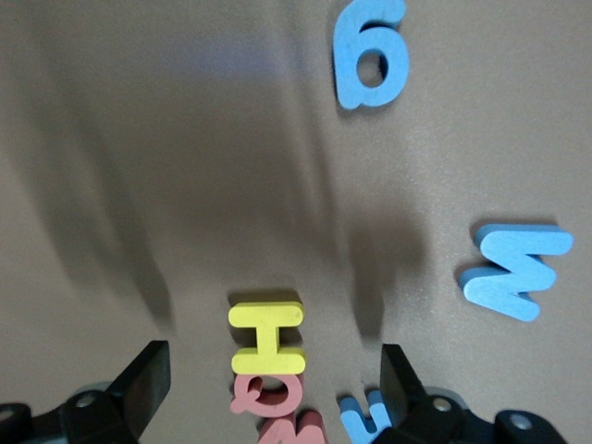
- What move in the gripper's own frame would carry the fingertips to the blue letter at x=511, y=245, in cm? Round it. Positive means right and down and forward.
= (+9, -6, -3)
